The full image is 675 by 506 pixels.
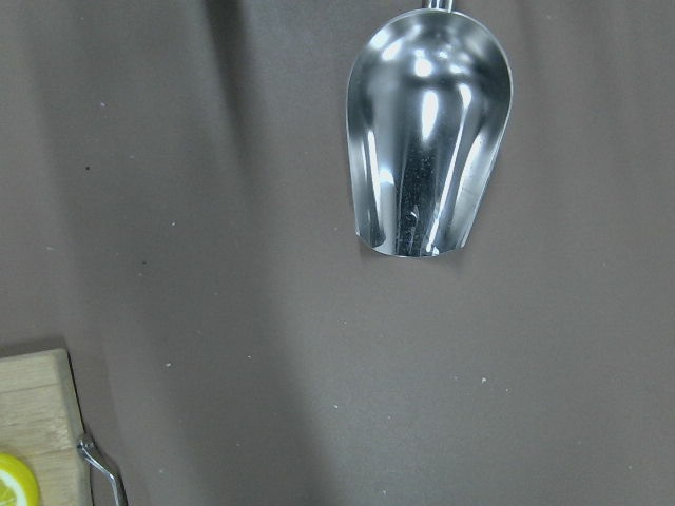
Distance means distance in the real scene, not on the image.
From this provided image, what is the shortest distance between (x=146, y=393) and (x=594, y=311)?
0.314 m

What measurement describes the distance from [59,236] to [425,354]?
0.262m

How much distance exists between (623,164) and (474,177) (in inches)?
4.41

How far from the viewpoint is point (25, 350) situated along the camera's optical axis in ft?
1.100

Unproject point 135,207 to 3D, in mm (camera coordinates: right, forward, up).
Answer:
(-137, 329, 30)

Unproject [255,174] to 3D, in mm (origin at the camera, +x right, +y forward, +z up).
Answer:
(-56, 328, 52)

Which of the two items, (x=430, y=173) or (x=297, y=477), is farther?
(x=297, y=477)

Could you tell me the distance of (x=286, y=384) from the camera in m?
0.337

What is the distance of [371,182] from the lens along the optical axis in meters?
0.305

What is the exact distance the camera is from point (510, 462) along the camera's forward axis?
341 millimetres

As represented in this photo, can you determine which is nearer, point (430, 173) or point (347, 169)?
point (430, 173)

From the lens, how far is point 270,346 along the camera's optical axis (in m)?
0.335

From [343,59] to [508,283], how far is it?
0.614ft

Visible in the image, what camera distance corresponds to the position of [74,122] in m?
0.325

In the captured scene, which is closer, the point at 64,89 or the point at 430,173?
the point at 430,173

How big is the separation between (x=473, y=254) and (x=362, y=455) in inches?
6.28

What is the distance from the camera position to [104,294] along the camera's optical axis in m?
0.333

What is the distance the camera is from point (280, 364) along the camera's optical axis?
336 millimetres

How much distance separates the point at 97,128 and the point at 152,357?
0.160 m

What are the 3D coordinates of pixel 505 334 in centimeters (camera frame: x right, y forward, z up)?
(11.5, 33.5, -5.7)

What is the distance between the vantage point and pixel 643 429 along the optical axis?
339 millimetres
